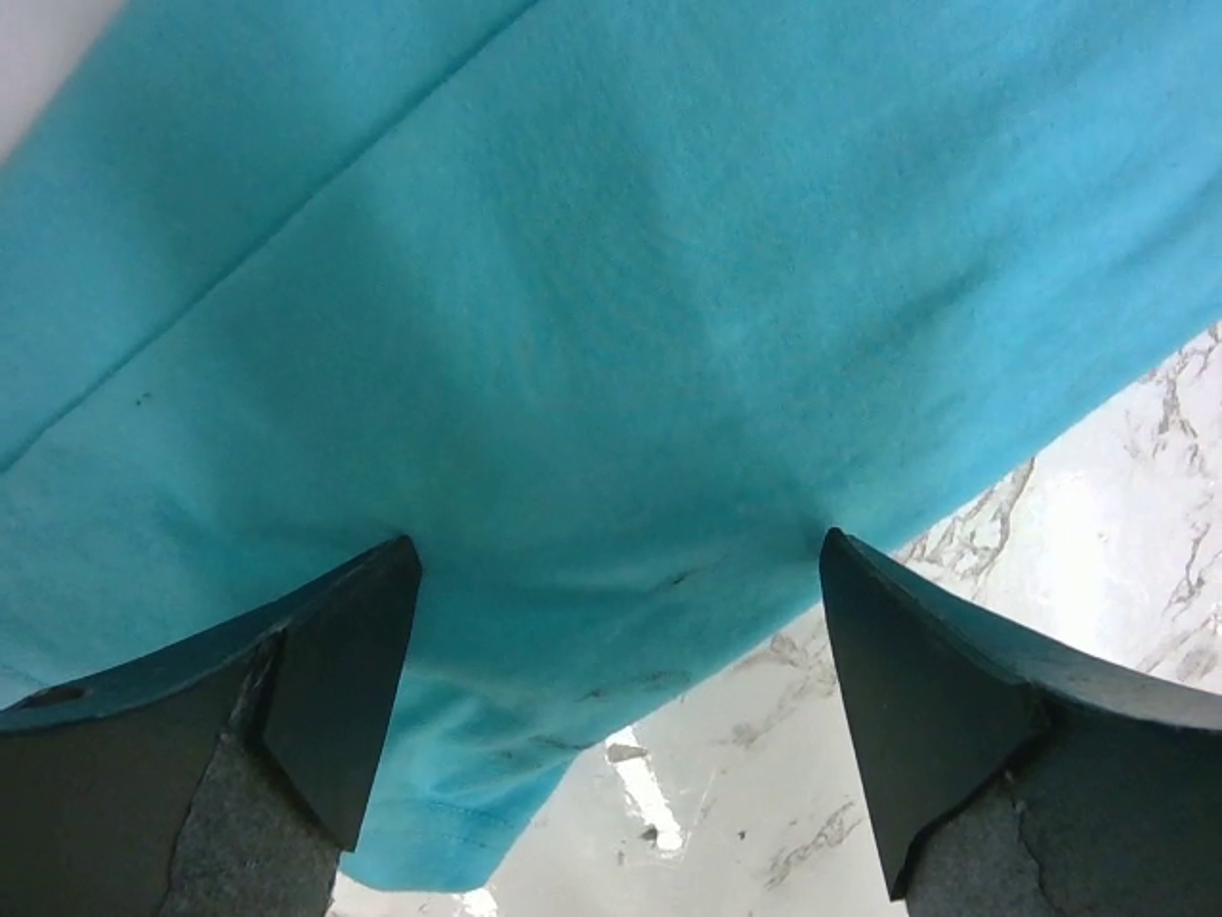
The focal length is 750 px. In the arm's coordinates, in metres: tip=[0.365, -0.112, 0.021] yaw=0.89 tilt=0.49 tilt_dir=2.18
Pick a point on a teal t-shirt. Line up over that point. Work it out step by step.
Teal t-shirt: pixel (604, 297)
Going straight down, the gripper lands at: (613, 553)
Offset right in the picture ≈ 0.000 m
Offset up in the picture ≈ 0.051 m
Picture right, in the arm's axes = (cos(yaw), sin(yaw)) = (cos(0.89), sin(0.89)) = (0.629, 0.777)
Picture up, in the arm's axes = (-sin(yaw), cos(yaw)) = (-0.777, 0.629)
Move = offset right × picture right + offset up × picture up = 0.000 × (0.629, 0.777) + 0.051 × (-0.777, 0.629) = (-0.040, 0.032) m
Target = tip + move = (0.365, -0.112) + (-0.040, 0.032) = (0.325, -0.080) m
Distance to move = √((-0.040)² + 0.032²) = 0.051 m
Lined up before the move (within 0.02 m)? 0.051 ≥ 0.02, so no
